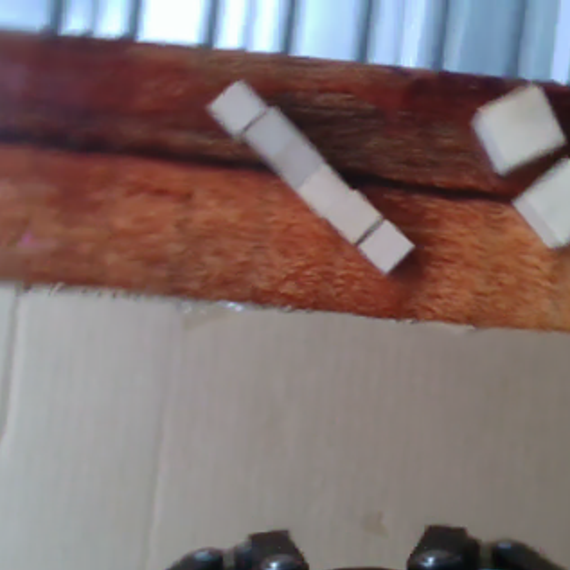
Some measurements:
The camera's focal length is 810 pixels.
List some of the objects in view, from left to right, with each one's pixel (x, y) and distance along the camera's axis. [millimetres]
- small wooden cube: [238, 106]; 404 mm
- small wooden cube: [272, 135]; 407 mm
- small wooden cube: [355, 216]; 405 mm
- small wooden cube: [385, 247]; 406 mm
- small wooden cube: [518, 128]; 398 mm

